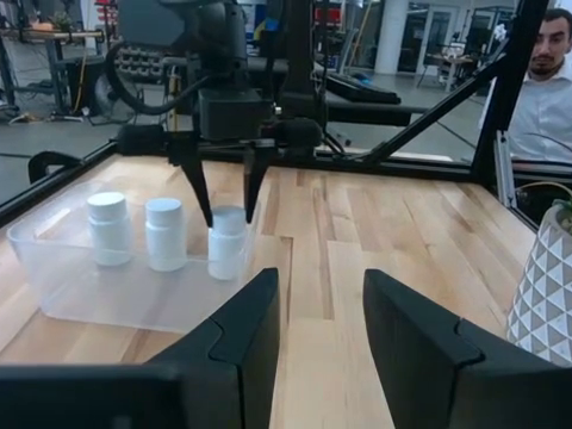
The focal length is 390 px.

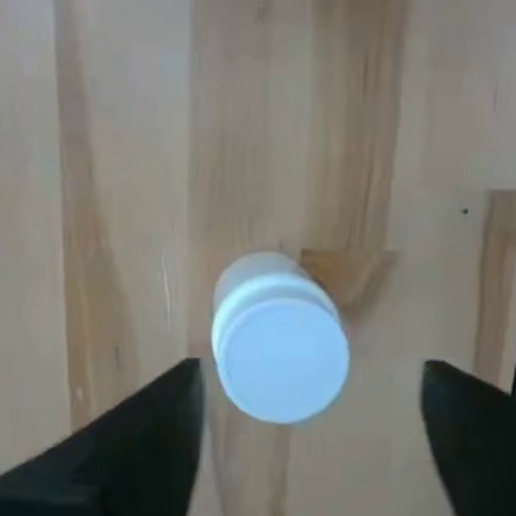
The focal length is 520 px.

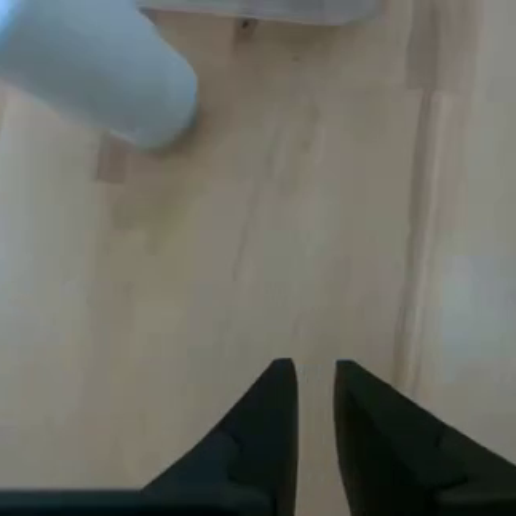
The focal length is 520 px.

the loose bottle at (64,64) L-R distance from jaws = Left: 7 cm.
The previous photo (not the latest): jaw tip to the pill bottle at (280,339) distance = 3 cm.
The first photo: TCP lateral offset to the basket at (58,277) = Left: 20 cm.
